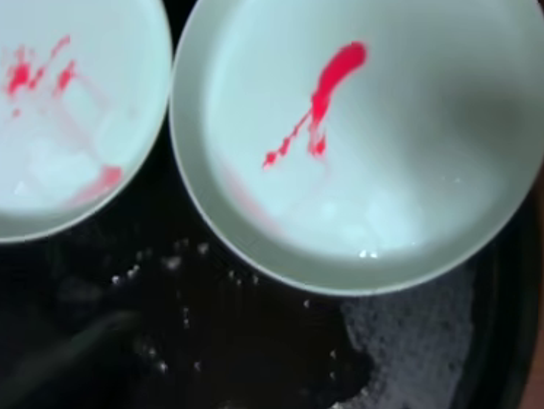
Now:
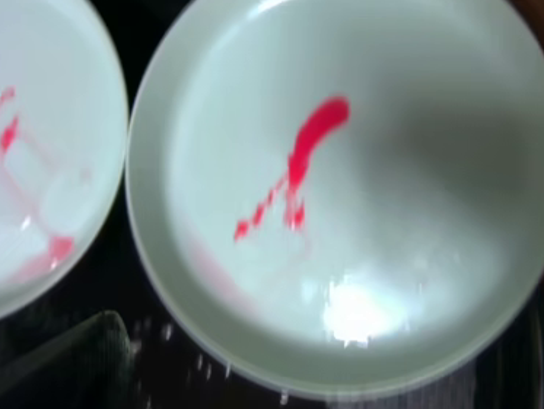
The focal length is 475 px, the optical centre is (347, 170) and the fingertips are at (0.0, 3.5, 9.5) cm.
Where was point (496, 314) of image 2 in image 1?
[489, 229]
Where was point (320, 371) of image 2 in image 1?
[337, 277]
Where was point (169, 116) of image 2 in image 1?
[208, 59]
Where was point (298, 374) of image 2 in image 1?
[318, 279]
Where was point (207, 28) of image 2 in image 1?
out of view
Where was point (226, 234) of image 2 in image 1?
[257, 163]
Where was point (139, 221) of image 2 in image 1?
[181, 151]
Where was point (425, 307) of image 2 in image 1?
[428, 225]
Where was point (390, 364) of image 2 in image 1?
[397, 271]
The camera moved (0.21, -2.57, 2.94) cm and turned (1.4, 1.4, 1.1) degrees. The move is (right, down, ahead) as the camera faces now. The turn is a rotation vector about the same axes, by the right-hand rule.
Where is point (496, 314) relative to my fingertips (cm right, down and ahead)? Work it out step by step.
Match in image 1: (489, 229)
Lens distortion: small
With the camera's turn undone = (489, 229) rotated by (-1.4, -1.4, -1.1) degrees = (478, 238)
Disparity in y = 238 - 314 = -76 px
Pixels from centre = 238 - 170 = 68 px
Depth = (focal length × move down - pixels from centre × move ahead) / disparity = (475 × (-2.57) - 68 × 2.94) / (-76) = (-1220.75 - 199.92) / (-76) = -1420.67 / (-76) = 18.7 cm
Right of the camera = (x - centre x) × depth / focal length = (496 - 347) × 18.7 / 475 = 5.9 cm
Down from the camera = (y - centre y) × depth / focal length = (314 - 170) × 18.7 / 475 = 5.7 cm
From the fingertips = (right, down, depth) - fingertips = (5.9, 5.7, 18.7) - (0.0, 3.5, 9.5) = (5.9, 2.2, 9.2) cm
Would closing now pinch that exact spot? no
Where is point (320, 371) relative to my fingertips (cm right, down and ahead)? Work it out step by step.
Match in image 1: (337, 277)
Lens distortion: small
With the camera's turn undone = (337, 277) rotated by (-1.4, -1.4, -1.1) degrees = (327, 290)
Disparity in y = 290 - 371 = -81 px
Pixels from centre = 290 - 170 = 120 px
Depth = (focal length × move down - pixels from centre × move ahead) / disparity = (475 × (-2.57) - 120 × 2.94) / (-81) = (-1220.75 - 352.8) / (-81) = -1573.55 / (-81) = 19.4 cm
Right of the camera = (x - centre x) × depth / focal length = (320 - 347) × 19.4 / 475 = -1.1 cm
Down from the camera = (y - centre y) × depth / focal length = (371 - 170) × 19.4 / 475 = 8.2 cm
From the fingertips = (right, down, depth) - fingertips = (-1.1, 8.2, 19.4) - (0.0, 3.5, 9.5) = (-1.1, 4.7, 9.9) cm
Would closing now pinch that exact spot? no
